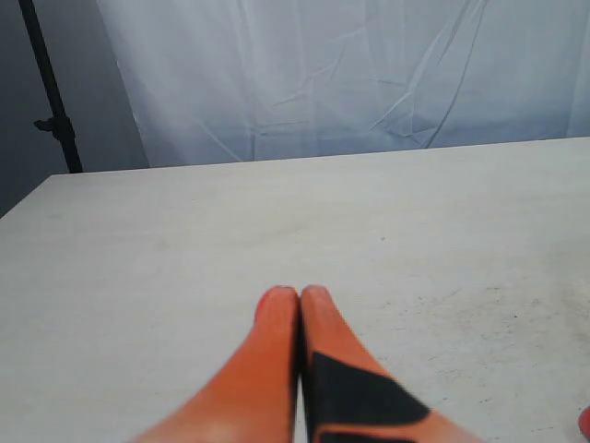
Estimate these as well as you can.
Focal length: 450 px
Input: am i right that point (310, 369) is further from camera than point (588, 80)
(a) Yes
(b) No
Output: (b) No
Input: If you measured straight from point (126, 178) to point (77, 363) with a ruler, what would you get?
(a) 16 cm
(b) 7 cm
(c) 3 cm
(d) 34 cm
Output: (d) 34 cm
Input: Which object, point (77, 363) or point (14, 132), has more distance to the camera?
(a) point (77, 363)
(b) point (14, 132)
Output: (b) point (14, 132)
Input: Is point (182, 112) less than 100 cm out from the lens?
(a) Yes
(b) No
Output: (a) Yes
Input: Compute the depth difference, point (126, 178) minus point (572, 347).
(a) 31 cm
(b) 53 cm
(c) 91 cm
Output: (a) 31 cm
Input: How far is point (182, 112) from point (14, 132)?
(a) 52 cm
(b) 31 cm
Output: (b) 31 cm
